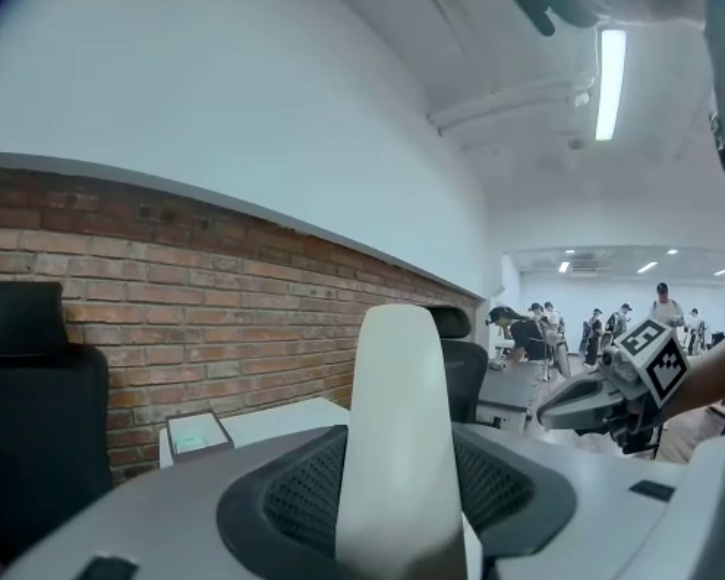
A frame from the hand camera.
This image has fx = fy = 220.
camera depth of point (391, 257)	1214 mm
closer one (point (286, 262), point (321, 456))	Point (321, 456)
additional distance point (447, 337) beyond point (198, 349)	265 mm
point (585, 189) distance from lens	1956 mm
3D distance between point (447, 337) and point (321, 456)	929 mm
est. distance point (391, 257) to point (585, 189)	3041 mm
